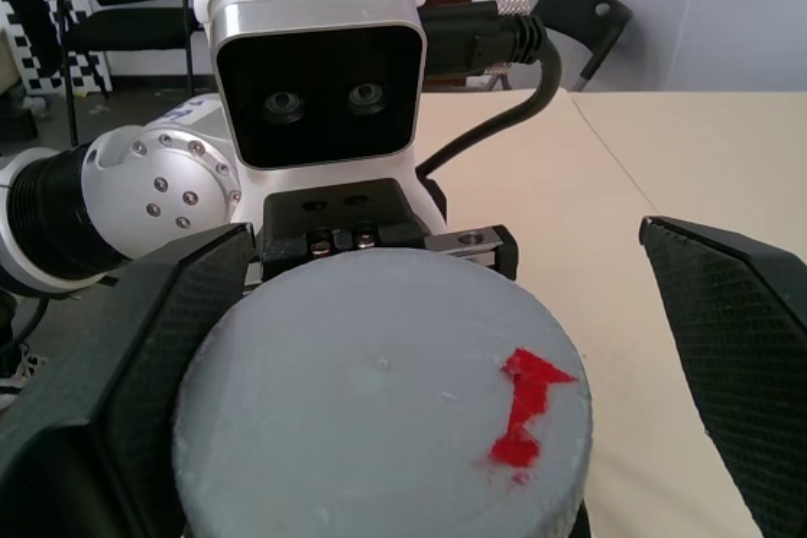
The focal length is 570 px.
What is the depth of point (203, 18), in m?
0.114
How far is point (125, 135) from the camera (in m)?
0.212
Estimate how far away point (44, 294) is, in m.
0.243
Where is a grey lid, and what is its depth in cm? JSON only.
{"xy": [346, 398], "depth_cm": 6.7}
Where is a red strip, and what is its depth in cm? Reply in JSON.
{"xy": [532, 375], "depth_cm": 6.9}
